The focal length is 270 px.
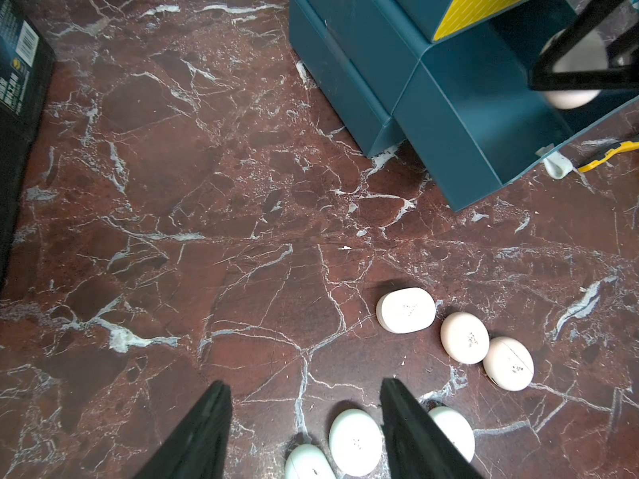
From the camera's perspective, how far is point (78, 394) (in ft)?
0.79

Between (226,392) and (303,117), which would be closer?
(226,392)

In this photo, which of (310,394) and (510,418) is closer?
(310,394)

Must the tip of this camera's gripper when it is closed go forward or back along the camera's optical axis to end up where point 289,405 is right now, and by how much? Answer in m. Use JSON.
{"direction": "forward", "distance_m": 0.171}

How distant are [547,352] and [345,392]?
239mm

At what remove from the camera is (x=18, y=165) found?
268 millimetres

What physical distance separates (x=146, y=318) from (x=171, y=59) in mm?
317

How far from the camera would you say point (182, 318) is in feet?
0.89

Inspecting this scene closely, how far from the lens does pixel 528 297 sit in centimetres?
33.6

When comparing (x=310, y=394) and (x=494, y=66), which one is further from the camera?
(x=494, y=66)

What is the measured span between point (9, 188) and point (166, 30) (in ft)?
0.88

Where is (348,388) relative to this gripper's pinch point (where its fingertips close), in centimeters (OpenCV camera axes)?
(3.4, 9.3, 18.3)

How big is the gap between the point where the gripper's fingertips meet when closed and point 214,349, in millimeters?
209

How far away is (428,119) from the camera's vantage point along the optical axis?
248 mm

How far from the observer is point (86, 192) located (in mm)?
289

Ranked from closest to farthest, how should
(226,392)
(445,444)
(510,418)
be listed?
(445,444)
(226,392)
(510,418)

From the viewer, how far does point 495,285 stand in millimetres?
334

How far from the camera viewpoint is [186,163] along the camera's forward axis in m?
0.32

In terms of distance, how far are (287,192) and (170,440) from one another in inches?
11.02

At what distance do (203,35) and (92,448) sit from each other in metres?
0.47

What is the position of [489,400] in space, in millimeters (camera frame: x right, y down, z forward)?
(180, 161, 296)

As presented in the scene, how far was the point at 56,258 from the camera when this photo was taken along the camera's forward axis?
26.7 centimetres

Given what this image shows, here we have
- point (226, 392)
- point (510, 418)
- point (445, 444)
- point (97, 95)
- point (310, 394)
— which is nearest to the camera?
point (445, 444)

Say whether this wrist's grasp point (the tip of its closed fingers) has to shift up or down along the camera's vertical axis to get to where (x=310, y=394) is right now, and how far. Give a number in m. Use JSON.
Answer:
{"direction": "down", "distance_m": 0.096}

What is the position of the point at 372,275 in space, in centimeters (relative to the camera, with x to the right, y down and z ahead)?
(6.1, 3.9, 31.5)

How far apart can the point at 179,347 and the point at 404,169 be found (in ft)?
1.08

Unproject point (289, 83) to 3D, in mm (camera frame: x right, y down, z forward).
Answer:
(-43, -203, 370)
